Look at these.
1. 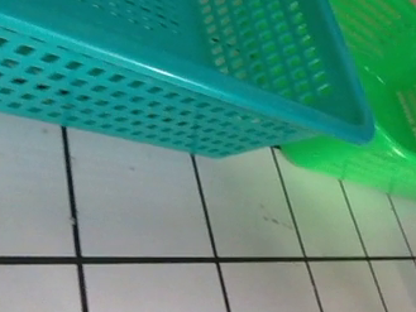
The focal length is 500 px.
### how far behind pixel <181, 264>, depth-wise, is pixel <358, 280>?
133 mm

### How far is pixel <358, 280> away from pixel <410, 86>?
352 mm

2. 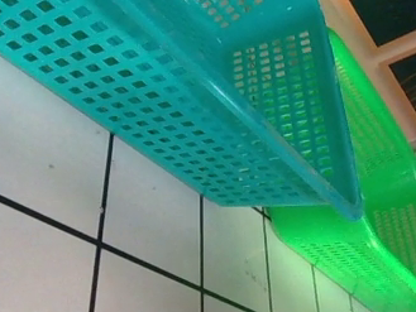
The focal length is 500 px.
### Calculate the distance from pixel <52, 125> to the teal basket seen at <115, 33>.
83 mm

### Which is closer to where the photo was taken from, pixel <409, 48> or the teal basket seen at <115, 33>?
the teal basket seen at <115, 33>

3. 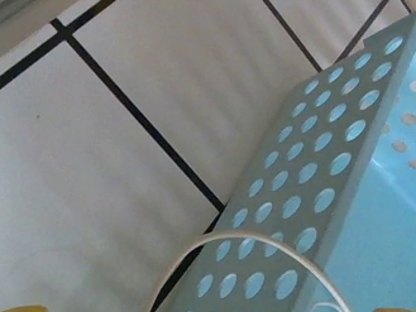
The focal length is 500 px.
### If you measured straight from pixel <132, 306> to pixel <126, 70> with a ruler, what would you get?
94 mm

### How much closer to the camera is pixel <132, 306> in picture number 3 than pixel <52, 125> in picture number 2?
97 mm

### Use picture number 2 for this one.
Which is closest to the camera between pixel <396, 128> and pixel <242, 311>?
pixel <242, 311>

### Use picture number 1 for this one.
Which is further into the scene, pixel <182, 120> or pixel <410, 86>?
pixel <410, 86>

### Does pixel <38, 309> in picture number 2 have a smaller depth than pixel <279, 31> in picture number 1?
yes

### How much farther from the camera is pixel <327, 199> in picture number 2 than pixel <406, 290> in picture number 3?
57 mm

